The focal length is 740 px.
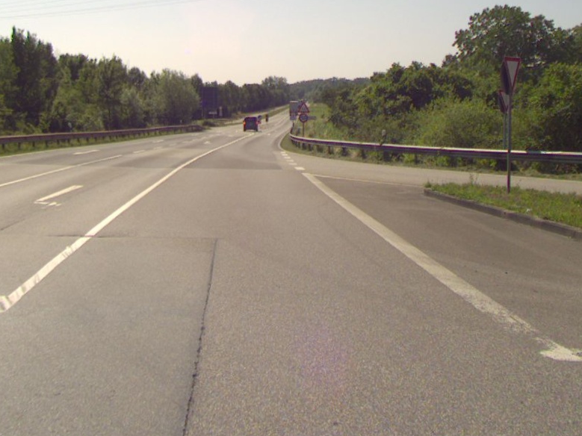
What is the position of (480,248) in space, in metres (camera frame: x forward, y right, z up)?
(9.16, 2.21, -0.32)

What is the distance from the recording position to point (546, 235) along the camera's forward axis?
10.4m

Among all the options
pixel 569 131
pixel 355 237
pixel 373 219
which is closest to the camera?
pixel 355 237

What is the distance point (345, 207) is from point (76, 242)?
544cm

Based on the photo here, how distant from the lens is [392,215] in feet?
39.9

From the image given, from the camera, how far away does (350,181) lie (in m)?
18.5

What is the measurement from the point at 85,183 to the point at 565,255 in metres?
11.4

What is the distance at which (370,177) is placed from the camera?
20.4 metres

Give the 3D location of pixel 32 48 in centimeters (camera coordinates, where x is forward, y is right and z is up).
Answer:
(7006, -2558, 1601)

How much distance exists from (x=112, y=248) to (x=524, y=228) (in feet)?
19.3

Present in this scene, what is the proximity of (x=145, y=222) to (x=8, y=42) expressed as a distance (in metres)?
67.2

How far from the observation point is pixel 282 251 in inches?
336

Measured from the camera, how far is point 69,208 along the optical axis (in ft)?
39.6

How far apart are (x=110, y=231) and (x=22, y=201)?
400cm

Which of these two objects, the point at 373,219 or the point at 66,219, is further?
the point at 373,219

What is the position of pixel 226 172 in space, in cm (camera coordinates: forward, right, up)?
(2125, -190, 127)

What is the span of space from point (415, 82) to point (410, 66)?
4.03m

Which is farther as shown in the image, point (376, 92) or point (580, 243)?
point (376, 92)

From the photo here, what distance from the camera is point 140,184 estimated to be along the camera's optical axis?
55.0 feet

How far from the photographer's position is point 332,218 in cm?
1156

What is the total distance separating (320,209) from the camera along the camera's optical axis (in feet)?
41.5

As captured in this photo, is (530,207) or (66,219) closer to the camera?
(66,219)

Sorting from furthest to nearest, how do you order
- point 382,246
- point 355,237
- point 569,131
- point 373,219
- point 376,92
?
point 376,92 > point 569,131 > point 373,219 > point 355,237 > point 382,246
